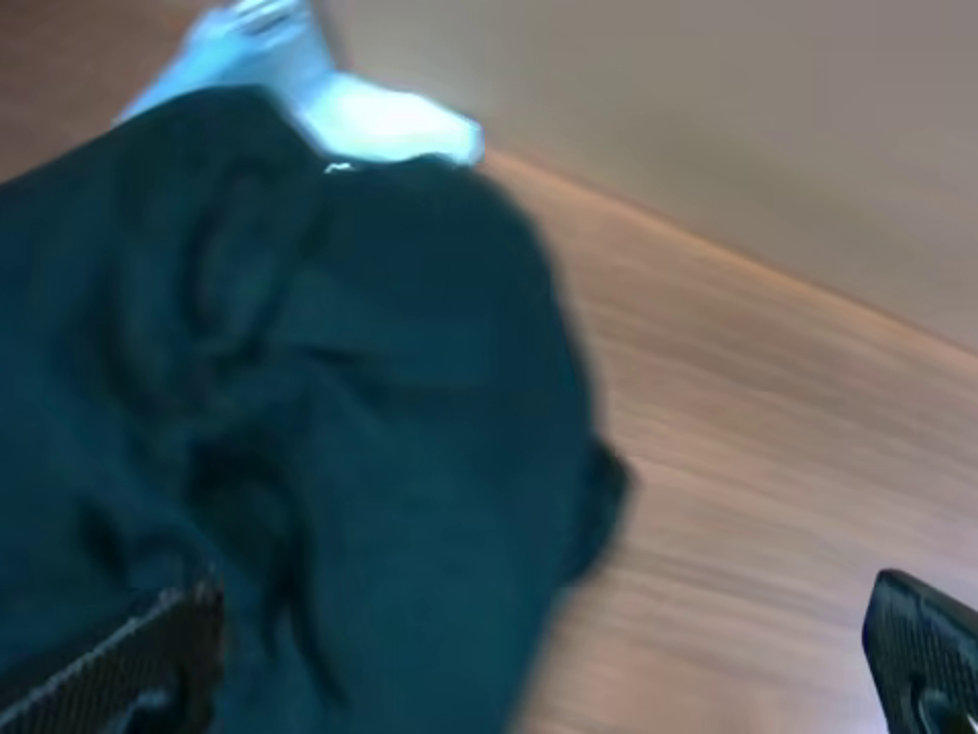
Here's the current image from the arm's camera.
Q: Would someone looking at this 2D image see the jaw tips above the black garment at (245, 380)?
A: No.
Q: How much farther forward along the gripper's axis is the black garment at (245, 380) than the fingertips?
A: Roughly 16.8 cm.
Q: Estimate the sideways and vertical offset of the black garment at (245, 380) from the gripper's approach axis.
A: Shift 12.4 cm to the left and 5.0 cm down.
